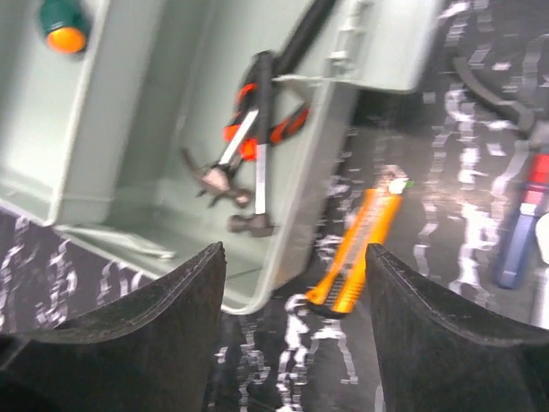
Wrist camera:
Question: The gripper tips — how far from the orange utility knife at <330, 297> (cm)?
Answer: Roughly 19.6 centimetres.

